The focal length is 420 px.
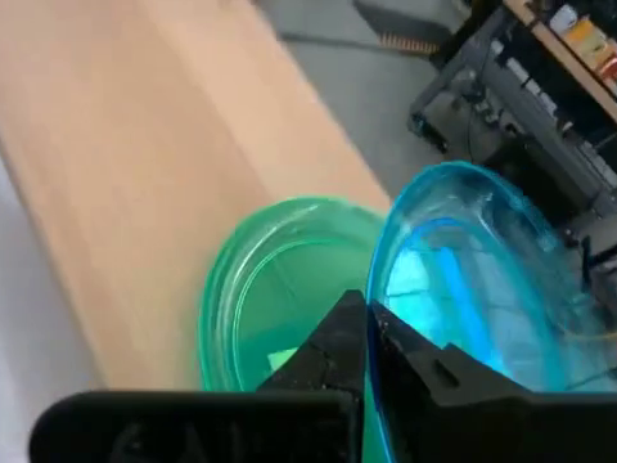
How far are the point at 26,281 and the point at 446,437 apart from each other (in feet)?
0.97

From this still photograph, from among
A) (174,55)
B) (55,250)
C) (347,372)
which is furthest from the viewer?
(174,55)

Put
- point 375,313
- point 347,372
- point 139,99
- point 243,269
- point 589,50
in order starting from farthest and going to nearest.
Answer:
point 589,50, point 139,99, point 243,269, point 375,313, point 347,372

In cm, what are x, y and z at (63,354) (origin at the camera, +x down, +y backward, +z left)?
(7.7, -26.2, 15.4)

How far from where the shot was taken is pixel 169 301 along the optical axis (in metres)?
0.16

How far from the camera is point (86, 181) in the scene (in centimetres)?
16.7

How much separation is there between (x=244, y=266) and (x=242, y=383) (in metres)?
0.05

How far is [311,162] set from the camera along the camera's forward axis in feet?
0.82

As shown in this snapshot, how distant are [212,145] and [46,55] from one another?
3.19 inches

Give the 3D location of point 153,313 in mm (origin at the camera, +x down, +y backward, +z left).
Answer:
(30, -156, 58)

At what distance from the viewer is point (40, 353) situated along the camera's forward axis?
0.26m

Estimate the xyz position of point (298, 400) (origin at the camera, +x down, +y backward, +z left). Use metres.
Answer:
(0.014, -0.035, 0.001)

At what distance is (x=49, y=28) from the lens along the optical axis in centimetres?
19.6

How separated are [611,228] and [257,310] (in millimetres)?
3424

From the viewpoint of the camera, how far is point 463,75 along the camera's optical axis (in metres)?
2.42

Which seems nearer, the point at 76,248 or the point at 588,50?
the point at 76,248

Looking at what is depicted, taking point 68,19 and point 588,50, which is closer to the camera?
point 68,19

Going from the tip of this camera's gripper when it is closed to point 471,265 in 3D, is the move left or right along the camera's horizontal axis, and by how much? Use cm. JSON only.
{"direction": "right", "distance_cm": 5.0}

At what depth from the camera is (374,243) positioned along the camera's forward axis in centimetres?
22.3

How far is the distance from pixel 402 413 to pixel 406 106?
2.66m

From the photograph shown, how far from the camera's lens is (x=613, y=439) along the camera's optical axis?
0.04 metres

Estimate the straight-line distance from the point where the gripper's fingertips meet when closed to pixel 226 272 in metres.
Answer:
0.08

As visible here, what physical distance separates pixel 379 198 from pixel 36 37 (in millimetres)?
200

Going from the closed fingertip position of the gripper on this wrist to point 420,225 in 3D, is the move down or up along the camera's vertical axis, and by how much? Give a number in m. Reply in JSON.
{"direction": "up", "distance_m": 0.021}

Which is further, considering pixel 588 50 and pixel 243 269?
pixel 588 50

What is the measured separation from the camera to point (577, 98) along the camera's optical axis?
7.310ft

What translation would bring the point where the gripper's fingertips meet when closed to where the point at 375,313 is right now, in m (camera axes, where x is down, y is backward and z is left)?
(-0.001, 0.019, -0.001)
